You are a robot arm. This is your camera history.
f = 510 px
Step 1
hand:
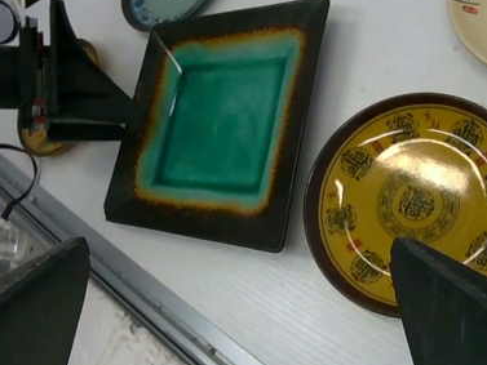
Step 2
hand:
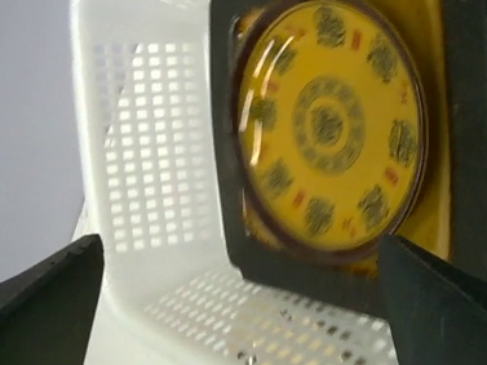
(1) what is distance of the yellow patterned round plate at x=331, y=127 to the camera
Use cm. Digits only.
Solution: 26
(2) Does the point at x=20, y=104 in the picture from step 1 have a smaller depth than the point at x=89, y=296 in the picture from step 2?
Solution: no
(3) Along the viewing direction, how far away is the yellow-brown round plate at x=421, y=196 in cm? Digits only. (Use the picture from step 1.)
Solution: 34
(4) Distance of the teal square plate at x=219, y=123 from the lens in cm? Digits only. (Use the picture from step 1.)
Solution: 45
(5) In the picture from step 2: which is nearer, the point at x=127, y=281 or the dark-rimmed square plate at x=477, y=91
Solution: dark-rimmed square plate at x=477, y=91
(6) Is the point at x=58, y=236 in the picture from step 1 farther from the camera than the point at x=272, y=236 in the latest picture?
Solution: yes
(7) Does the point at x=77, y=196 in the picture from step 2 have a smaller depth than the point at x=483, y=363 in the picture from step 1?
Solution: no
